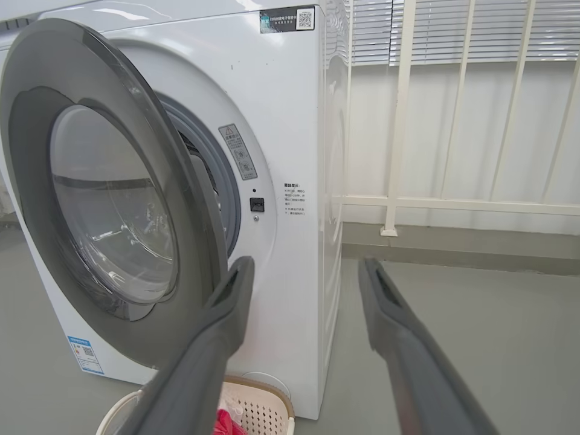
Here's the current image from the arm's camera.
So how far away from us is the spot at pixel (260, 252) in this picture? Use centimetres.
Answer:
Roughly 48.9 cm
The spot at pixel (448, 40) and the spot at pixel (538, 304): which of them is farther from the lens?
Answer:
The spot at pixel (448, 40)
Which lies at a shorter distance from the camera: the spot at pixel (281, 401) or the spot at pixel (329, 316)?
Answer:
The spot at pixel (281, 401)
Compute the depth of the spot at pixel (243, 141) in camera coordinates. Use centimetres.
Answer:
Roughly 43.9 cm
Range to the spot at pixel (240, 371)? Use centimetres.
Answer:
Roughly 56.6 cm
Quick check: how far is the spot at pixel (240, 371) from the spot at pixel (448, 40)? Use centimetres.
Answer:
Roughly 133.7 cm
